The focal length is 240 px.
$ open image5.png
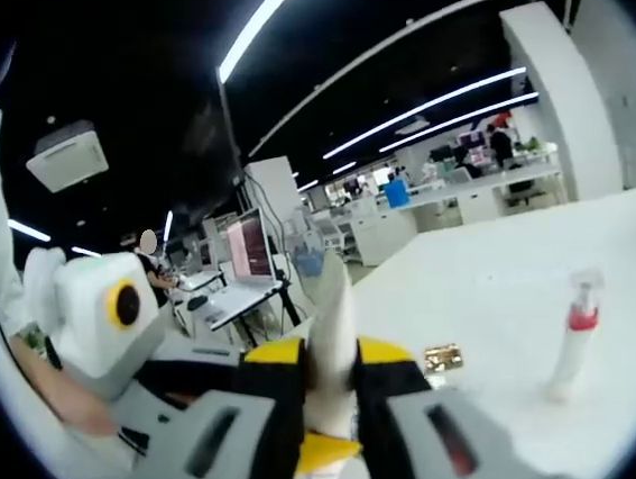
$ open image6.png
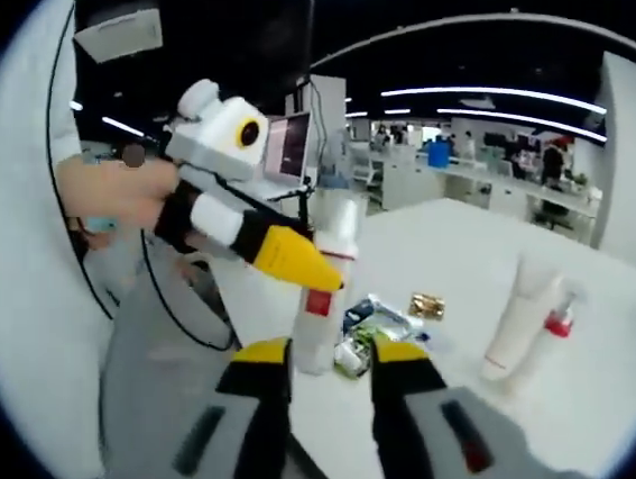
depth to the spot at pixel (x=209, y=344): 0.3m
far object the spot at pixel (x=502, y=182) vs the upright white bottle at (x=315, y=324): the spot at pixel (x=502, y=182)
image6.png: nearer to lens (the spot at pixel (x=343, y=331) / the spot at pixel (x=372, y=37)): the spot at pixel (x=343, y=331)
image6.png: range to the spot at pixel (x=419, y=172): 2.6m
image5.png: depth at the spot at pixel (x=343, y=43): 2.0m
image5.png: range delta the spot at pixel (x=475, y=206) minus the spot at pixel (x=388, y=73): -0.9m
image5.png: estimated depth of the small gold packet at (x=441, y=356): 0.3m
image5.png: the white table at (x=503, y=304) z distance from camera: 0.4m
